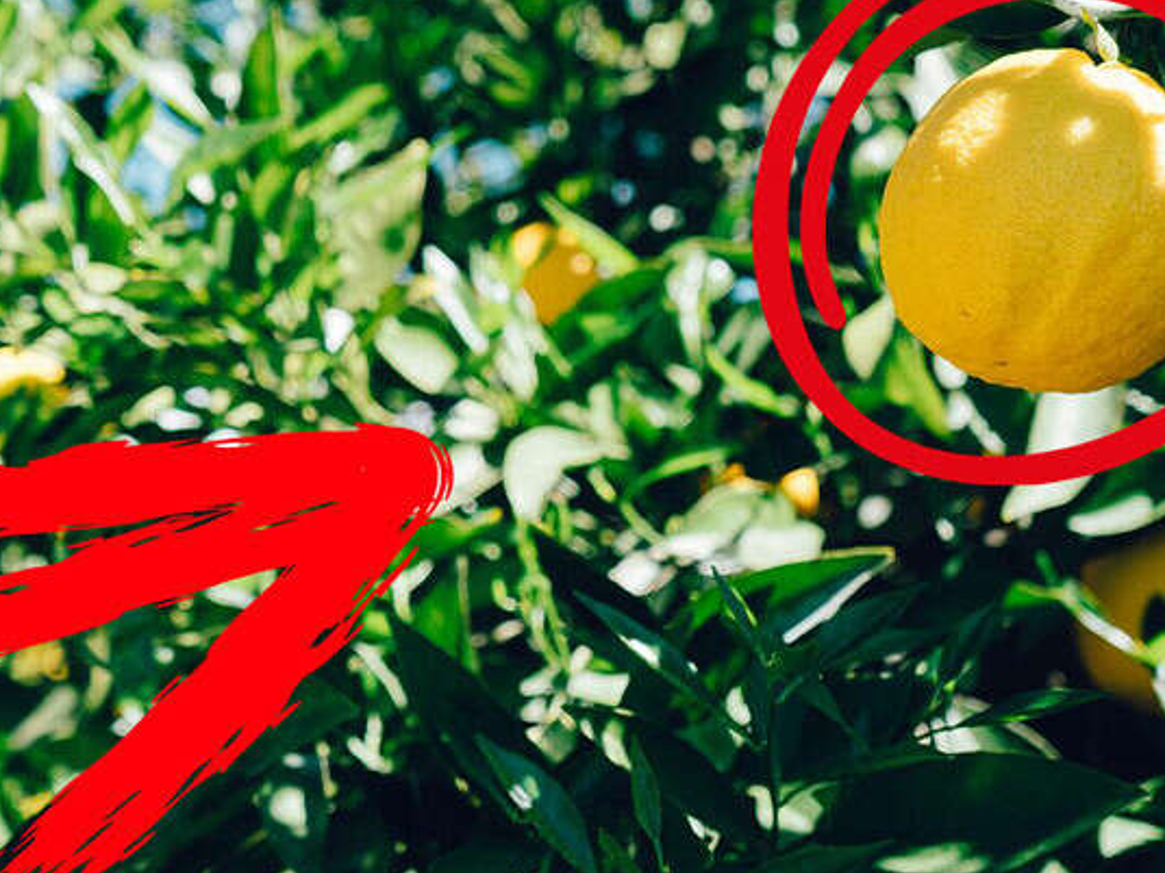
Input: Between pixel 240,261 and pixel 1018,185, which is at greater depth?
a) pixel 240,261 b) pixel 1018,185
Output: a
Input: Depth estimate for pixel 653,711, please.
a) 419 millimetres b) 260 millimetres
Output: a
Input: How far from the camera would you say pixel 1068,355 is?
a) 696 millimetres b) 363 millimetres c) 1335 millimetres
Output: b
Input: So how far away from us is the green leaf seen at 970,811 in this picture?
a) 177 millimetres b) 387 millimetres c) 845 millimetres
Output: b
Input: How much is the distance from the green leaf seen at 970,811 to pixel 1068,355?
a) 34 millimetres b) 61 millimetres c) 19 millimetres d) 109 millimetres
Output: d
